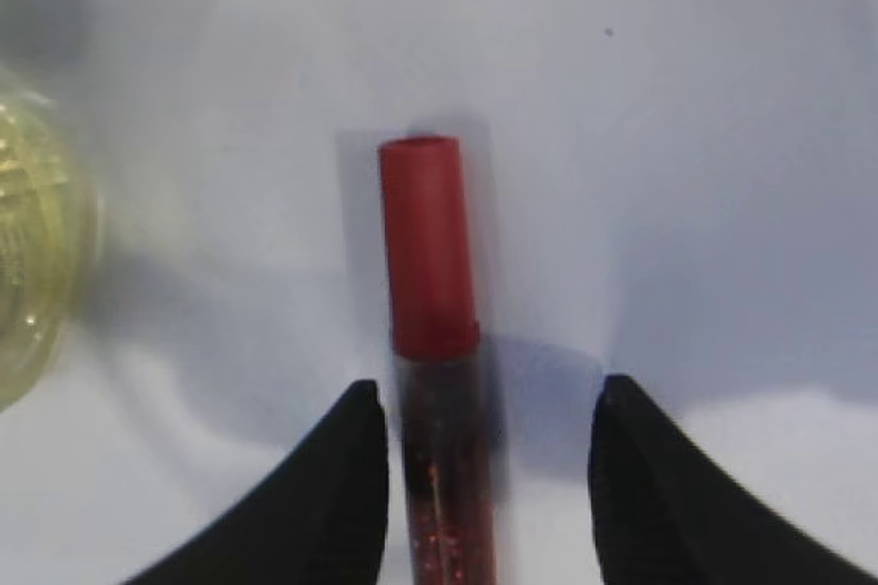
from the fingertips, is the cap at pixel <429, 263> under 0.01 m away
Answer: nope
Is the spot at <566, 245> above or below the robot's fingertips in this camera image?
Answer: above
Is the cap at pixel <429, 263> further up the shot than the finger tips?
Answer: yep
